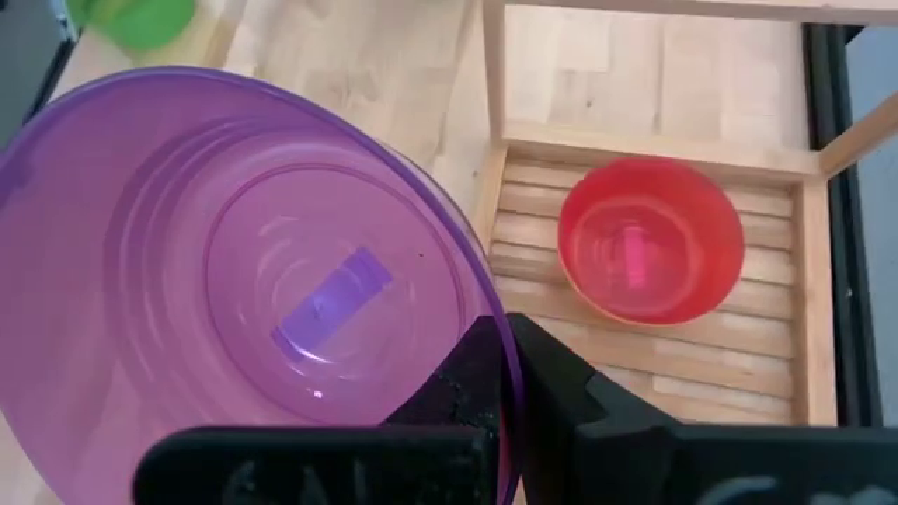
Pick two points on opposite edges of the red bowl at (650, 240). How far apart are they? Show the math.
Actual span: about 11.6 cm
Edges: (650, 157), (650, 324)
Span in pixels = 324 - 157 = 167 px
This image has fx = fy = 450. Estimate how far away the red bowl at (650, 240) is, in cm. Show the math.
Distance = focal length * actual span / span in pixels = 450 * 11.6 / 167 = 31.3 cm
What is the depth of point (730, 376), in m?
0.31
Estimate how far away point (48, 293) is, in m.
0.11
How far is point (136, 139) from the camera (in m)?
0.10
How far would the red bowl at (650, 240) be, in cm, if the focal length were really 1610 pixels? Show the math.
Distance = focal length * actual span / span in pixels = 1610 * 11.6 / 167 = 111.8 cm
